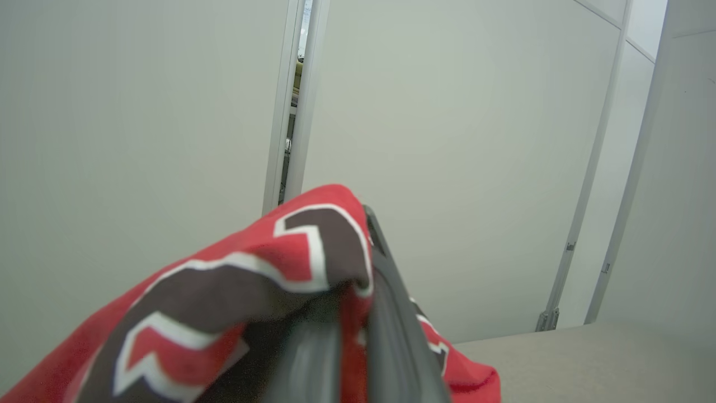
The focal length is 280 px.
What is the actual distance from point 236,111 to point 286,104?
98 mm

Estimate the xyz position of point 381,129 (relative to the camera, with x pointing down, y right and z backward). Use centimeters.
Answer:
(-16.6, 6.2, -64.2)

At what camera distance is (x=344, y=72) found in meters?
0.580

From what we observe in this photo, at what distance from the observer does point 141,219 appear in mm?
510

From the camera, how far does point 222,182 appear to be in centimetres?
55.0

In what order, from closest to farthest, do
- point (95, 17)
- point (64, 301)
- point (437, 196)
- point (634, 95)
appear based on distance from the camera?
1. point (95, 17)
2. point (64, 301)
3. point (437, 196)
4. point (634, 95)

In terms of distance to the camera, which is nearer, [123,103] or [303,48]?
[123,103]

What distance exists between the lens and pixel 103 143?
0.461m

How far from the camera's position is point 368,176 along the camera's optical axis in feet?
2.164

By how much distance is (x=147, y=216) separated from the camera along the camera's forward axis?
51.3 cm

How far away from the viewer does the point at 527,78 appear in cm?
75.5

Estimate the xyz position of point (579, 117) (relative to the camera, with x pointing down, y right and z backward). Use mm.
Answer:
(-276, 744, -877)

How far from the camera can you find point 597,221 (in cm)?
96.6

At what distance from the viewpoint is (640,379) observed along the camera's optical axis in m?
0.426

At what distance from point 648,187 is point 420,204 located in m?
0.789

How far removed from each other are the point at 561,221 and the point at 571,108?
39.8 cm

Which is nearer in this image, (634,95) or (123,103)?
(123,103)

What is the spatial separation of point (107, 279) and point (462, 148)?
0.853m

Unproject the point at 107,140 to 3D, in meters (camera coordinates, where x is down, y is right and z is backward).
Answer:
(-0.104, -0.432, -0.462)

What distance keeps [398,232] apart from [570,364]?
42.9 centimetres

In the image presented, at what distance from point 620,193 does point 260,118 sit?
122.6 cm

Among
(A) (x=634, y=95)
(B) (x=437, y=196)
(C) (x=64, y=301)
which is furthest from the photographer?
(A) (x=634, y=95)

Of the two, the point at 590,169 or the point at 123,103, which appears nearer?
the point at 123,103
